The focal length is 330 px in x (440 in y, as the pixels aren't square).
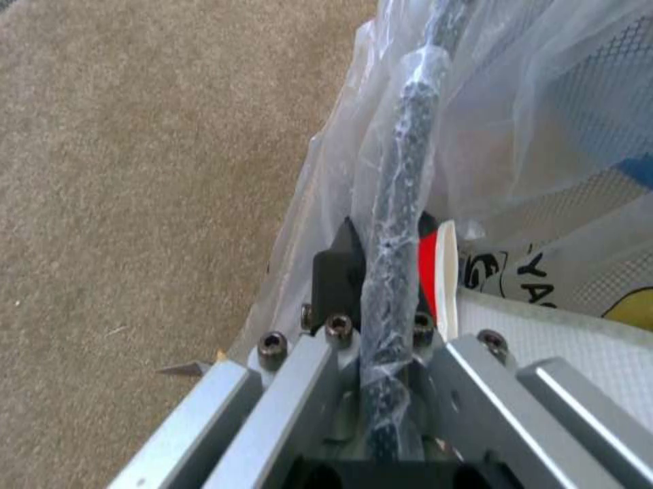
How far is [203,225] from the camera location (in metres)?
0.335

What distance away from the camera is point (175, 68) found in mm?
374

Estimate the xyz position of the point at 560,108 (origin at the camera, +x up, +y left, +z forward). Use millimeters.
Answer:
(57, -129, 180)

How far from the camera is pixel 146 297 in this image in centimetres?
30.3

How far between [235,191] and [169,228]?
0.071m

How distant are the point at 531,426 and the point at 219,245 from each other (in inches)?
12.11

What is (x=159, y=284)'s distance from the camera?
0.309 metres

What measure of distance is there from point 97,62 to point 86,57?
0.011 metres

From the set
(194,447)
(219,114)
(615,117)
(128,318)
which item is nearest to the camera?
(194,447)

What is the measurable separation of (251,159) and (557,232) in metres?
0.288

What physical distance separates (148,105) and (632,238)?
41.6 centimetres

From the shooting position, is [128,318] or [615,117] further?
[128,318]

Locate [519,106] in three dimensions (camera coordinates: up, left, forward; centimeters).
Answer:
(6.1, -11.1, 18.9)

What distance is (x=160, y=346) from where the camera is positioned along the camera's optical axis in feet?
0.969

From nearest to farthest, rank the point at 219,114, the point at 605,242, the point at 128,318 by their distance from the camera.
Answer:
the point at 605,242 → the point at 128,318 → the point at 219,114

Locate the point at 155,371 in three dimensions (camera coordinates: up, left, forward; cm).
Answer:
(-8.2, 15.0, 28.9)

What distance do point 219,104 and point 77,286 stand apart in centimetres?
19.8

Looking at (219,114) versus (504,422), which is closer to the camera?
(504,422)

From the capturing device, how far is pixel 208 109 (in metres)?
0.371

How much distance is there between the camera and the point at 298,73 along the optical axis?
417 millimetres

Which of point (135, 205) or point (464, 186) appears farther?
point (135, 205)

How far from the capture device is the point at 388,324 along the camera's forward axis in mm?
95

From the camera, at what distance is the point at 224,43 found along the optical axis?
1.313 feet
